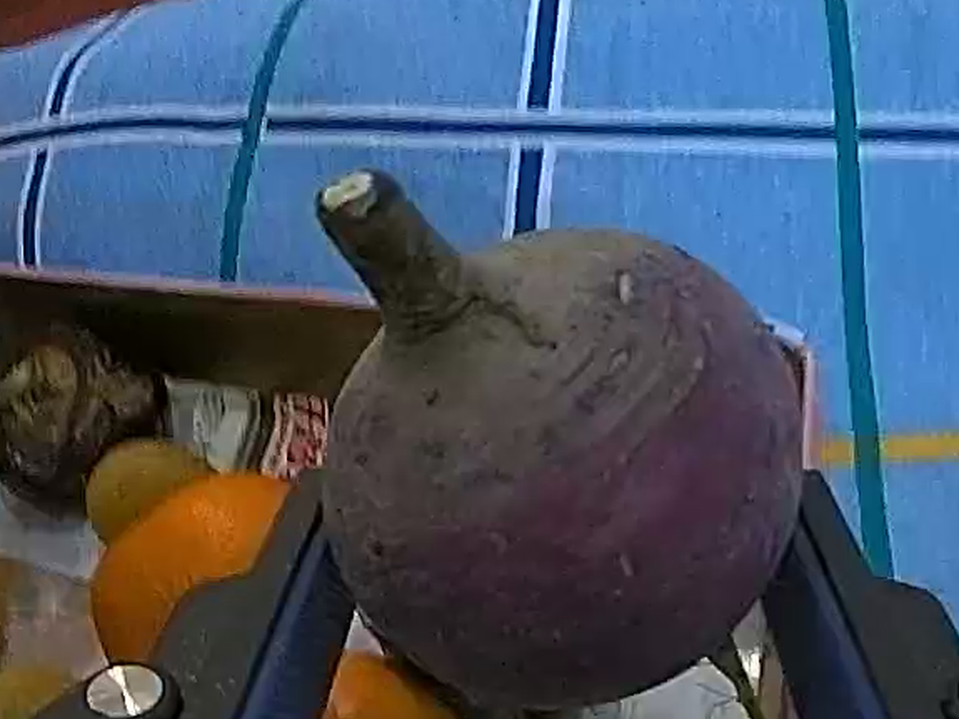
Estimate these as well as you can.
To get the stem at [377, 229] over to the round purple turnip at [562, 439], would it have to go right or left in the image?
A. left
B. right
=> B
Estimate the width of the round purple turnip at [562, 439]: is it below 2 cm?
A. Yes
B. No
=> B
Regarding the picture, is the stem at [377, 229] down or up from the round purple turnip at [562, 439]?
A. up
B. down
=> A
